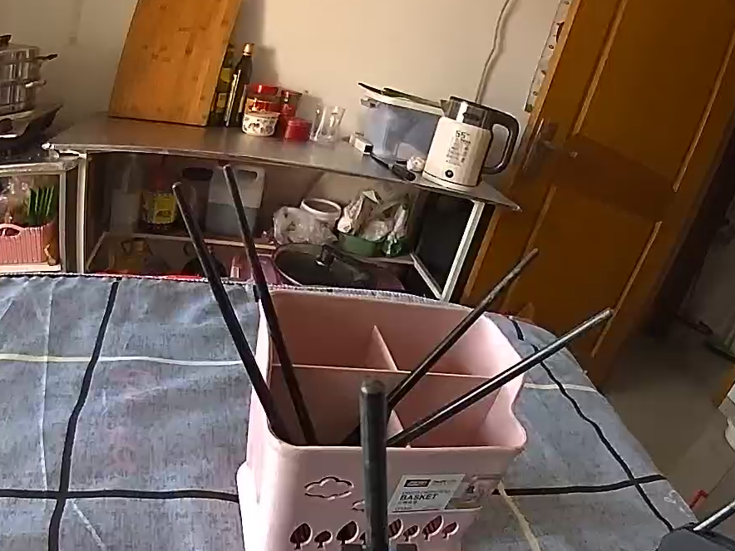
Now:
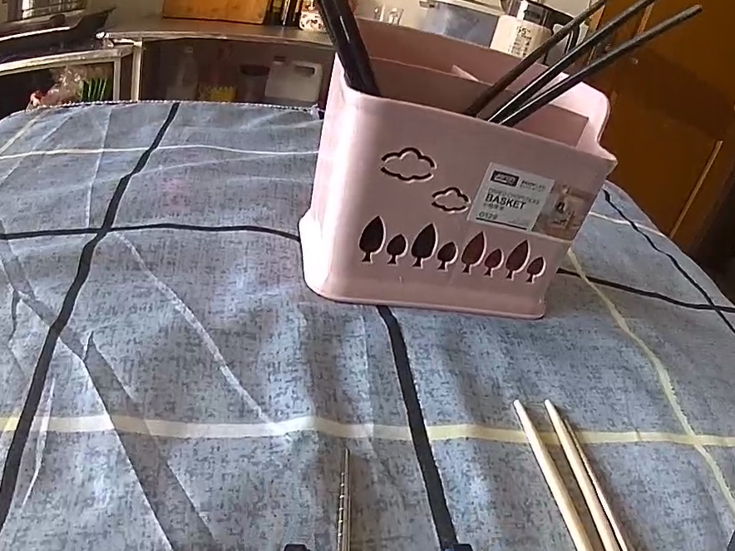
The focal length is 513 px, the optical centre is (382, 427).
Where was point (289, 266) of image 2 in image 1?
[231, 540]
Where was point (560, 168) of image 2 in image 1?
[469, 464]
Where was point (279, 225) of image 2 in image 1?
[219, 484]
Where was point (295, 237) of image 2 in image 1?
[234, 498]
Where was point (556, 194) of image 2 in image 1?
[466, 482]
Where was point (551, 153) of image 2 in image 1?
[459, 456]
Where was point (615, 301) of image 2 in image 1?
[531, 516]
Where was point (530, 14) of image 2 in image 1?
[470, 116]
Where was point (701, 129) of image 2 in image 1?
[640, 213]
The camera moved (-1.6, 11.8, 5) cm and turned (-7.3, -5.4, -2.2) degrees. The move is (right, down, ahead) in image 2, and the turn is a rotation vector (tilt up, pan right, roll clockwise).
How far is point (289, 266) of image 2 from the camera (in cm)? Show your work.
In image 1: (231, 540)
Lens distortion: too large to triangulate
Depth by eye ≈ 27.3 cm
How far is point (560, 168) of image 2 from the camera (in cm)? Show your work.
In image 1: (469, 464)
Lens distortion: too large to triangulate
Depth by eye ≈ 22.2 cm
